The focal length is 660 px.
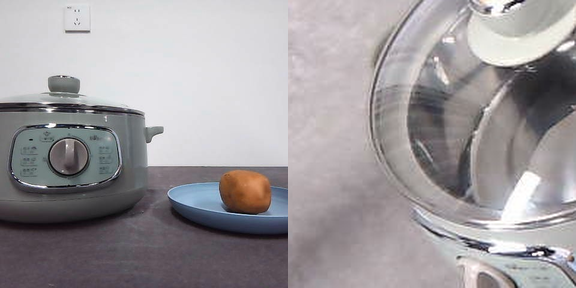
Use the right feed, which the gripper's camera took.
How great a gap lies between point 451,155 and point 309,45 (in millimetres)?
361

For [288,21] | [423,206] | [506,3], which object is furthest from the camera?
[288,21]

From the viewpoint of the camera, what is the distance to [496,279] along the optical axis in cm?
37.5

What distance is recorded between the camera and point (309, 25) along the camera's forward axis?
2.626ft

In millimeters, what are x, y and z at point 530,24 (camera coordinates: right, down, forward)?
(52, -64, 357)

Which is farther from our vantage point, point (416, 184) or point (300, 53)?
point (300, 53)

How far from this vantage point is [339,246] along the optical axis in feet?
1.900

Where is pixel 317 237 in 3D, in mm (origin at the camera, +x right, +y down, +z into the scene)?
(-97, 82, 599)

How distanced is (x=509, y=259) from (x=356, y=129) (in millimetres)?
332

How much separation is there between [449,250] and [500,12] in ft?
0.457

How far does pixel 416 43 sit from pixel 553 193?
142 millimetres

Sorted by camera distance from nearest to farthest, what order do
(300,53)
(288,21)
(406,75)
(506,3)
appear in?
(506,3) < (406,75) < (300,53) < (288,21)

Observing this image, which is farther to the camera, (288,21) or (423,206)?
(288,21)

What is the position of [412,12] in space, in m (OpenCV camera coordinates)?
(-0.011, -0.086, 0.457)

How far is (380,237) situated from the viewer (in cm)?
56.3

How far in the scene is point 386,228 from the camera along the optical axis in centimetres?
56.5

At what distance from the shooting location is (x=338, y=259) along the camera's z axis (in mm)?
572

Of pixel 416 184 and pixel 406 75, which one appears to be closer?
pixel 416 184

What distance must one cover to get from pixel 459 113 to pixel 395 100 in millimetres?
61

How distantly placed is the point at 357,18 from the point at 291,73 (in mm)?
92

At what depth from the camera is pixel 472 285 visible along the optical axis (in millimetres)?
378

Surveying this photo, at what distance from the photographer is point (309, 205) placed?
627mm

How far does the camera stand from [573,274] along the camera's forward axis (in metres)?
0.351
